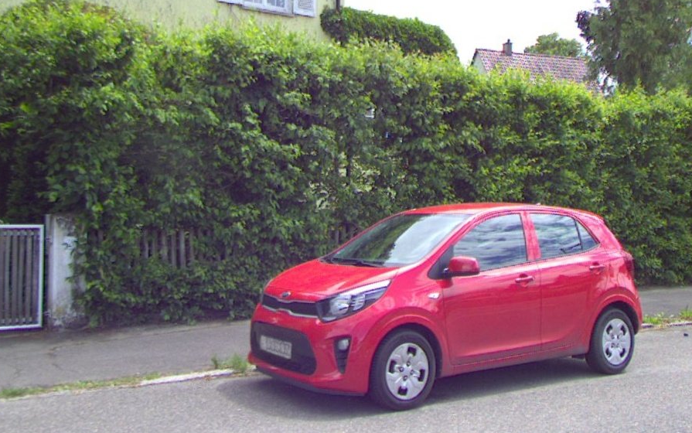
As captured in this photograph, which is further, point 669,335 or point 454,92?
point 454,92

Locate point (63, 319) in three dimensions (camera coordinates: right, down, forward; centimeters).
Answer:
(-307, 108, 821)

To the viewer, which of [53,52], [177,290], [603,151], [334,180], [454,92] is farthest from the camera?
[603,151]

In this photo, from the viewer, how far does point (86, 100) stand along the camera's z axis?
808 centimetres

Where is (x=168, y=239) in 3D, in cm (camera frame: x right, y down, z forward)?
(-209, 26, 887)

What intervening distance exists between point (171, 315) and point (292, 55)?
343 cm

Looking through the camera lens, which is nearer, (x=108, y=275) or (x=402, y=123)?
(x=108, y=275)

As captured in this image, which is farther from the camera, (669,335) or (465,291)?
(669,335)

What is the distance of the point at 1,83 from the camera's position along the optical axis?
758cm

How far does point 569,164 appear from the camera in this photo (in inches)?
483

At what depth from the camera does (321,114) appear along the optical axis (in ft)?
31.9

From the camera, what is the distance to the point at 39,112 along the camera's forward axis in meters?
8.47

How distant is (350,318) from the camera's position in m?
5.42

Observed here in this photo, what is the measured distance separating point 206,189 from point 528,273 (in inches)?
165

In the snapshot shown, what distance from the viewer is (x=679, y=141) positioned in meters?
13.7

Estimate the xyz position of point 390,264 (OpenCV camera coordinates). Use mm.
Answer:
(325, 346, 5727)

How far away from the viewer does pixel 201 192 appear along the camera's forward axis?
8.90 m

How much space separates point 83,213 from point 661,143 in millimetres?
9794

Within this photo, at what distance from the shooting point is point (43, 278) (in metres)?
8.21

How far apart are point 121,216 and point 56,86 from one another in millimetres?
1647

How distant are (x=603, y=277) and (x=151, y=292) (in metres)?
4.86

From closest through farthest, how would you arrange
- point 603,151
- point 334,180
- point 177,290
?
point 177,290
point 334,180
point 603,151

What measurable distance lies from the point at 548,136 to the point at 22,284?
766 centimetres
